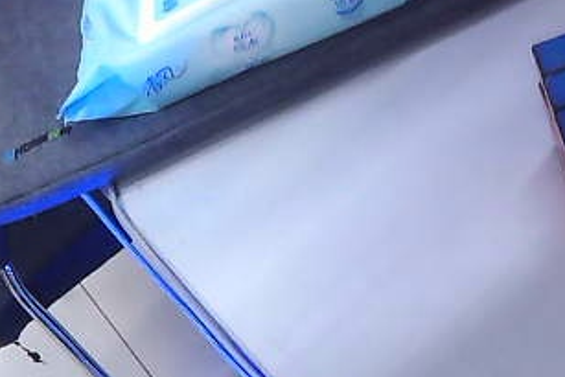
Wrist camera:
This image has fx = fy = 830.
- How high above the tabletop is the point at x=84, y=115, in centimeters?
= 4.4
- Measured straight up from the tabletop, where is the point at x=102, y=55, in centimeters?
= 6.7
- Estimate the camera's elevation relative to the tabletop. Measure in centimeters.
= 30.4
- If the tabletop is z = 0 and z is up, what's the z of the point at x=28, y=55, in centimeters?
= 3.8
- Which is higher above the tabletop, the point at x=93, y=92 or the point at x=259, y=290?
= point at x=93, y=92
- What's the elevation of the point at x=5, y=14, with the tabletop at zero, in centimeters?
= 4.4
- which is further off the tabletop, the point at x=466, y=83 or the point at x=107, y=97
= point at x=107, y=97
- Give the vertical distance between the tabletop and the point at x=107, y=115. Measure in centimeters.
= 3.7
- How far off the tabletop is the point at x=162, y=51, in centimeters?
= 6.3
